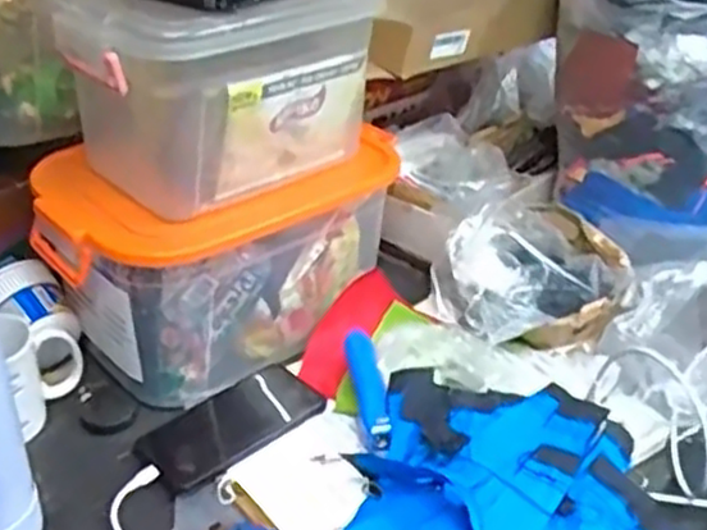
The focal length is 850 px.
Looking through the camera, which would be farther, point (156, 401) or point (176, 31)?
point (156, 401)

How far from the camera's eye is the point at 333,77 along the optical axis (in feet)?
2.514

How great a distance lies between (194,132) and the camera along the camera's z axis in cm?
74.1

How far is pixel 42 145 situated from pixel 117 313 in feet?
0.638

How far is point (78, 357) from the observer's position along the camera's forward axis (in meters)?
0.820

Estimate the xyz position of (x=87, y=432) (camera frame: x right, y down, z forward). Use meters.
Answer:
(-0.238, 0.149, 0.761)

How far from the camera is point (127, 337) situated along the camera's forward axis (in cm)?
76.2

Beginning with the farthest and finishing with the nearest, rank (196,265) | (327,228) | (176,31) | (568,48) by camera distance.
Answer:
(568,48)
(327,228)
(196,265)
(176,31)

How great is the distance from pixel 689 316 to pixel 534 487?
277mm

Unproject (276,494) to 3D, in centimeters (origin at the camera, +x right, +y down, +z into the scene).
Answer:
(-6.4, 18.9, 70.9)

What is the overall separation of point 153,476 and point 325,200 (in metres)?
0.287

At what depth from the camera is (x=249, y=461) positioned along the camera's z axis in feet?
2.399

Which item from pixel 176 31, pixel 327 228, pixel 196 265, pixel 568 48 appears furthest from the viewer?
pixel 568 48

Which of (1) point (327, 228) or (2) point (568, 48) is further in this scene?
(2) point (568, 48)

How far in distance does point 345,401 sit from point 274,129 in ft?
0.847

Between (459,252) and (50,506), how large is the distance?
17.11 inches

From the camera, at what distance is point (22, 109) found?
81.8 cm

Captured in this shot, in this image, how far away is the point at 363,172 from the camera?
81.3 centimetres

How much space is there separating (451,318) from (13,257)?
44.6 cm

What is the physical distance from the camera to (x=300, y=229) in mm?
785

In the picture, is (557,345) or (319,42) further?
(557,345)

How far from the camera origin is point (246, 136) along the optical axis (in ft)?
2.408

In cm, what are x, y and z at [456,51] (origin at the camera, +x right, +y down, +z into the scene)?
(11.4, -23.6, 94.1)
